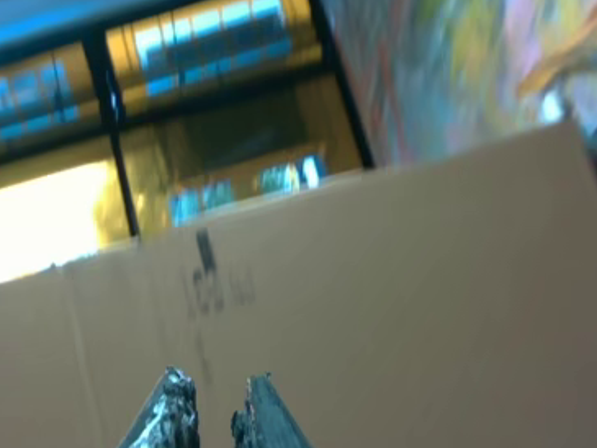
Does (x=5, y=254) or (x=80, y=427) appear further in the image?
(x=5, y=254)

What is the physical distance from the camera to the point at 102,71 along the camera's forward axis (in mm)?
2729

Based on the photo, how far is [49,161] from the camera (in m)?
2.727

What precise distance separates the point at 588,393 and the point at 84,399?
0.729m

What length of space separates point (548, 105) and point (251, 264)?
60.6 centimetres

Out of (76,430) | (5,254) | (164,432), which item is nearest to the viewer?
(164,432)

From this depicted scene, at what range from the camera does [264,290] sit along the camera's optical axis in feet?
2.660

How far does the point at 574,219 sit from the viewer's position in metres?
0.816

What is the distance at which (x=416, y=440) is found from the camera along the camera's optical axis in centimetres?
78.9

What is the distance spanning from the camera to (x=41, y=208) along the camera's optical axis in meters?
2.711

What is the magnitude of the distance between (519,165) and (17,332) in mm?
821

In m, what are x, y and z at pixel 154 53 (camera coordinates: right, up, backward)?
(-0.770, 0.914, -2.730)

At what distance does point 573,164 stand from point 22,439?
936 mm

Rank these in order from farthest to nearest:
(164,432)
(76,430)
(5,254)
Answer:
(5,254)
(76,430)
(164,432)

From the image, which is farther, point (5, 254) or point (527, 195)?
point (5, 254)

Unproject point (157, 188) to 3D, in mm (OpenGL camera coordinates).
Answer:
(-739, 184, -2705)

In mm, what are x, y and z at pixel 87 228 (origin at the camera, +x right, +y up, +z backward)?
(-1122, -23, -2701)

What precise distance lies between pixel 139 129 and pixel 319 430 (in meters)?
2.271

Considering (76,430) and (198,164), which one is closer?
(76,430)

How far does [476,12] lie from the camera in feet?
3.861

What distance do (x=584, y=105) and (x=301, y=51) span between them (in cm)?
200.2

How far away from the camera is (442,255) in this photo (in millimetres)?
813

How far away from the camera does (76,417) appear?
79.7 centimetres
